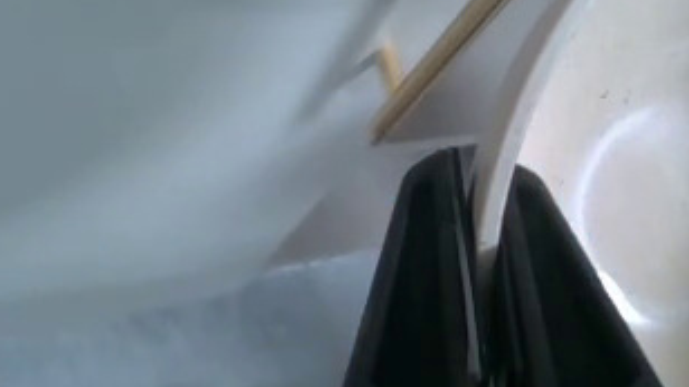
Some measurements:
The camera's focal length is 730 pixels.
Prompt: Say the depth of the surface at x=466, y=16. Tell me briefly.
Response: 27.4 centimeters from the camera.

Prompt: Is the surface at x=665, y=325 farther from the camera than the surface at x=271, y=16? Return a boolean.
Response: False

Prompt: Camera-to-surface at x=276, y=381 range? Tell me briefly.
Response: 86.5 centimeters or so.

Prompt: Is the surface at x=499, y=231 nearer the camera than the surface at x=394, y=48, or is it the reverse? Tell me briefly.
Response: The surface at x=499, y=231 is closer to the camera.

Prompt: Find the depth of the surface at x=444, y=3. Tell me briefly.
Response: The depth is 30.4 centimeters.

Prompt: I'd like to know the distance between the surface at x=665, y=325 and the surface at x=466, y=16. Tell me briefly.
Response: Somewhere around 15.2 centimeters.

